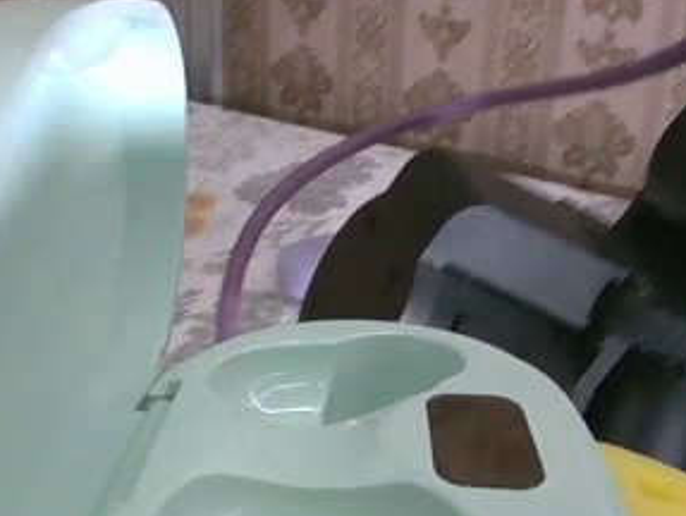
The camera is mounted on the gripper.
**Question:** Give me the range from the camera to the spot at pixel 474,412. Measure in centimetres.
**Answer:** 8.1 cm

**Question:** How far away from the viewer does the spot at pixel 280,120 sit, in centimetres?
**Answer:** 92.1 cm

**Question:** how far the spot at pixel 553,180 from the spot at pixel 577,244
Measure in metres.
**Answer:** 0.607 m

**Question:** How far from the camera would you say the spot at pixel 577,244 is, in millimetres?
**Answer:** 219 mm

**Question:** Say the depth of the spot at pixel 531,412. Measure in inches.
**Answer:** 3.2 in

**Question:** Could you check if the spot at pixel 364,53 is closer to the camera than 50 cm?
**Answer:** No

